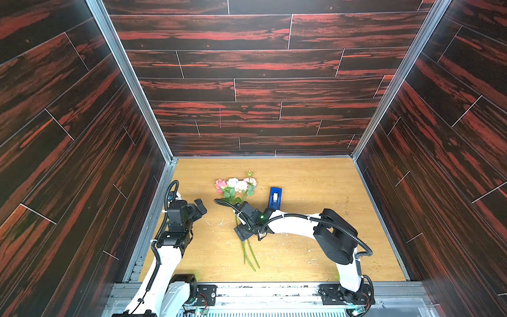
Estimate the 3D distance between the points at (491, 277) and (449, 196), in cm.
24.3
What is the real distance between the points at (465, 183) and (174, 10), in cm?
112.5
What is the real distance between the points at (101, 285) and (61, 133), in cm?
54.7
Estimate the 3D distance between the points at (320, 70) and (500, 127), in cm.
58.6
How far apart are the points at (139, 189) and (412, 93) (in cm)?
129.8
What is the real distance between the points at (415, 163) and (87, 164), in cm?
121.9
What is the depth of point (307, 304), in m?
0.733
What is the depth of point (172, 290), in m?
0.594
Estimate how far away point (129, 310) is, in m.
0.411
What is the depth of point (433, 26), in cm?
70.5
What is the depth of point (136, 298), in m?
0.431
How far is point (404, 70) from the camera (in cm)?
82.3
